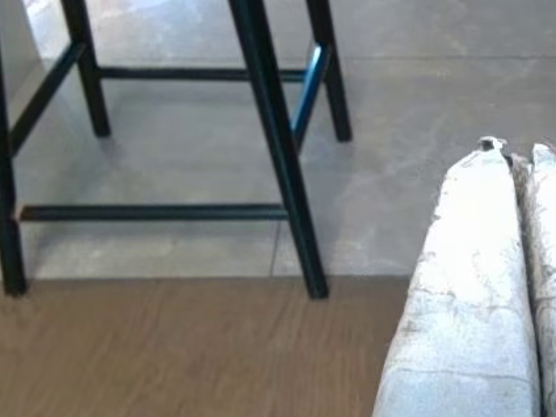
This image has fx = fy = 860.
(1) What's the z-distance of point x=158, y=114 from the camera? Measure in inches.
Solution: 61.6 in, roughly.
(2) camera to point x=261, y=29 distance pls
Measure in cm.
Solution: The depth is 97.4 cm.
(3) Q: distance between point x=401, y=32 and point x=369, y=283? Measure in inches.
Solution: Straight line: 29.9 in.
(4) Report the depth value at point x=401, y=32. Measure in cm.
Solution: It's roughly 175.0 cm from the lens.
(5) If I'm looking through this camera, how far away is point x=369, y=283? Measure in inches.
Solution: About 46.1 in from the camera.
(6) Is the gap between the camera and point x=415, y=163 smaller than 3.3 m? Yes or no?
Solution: yes
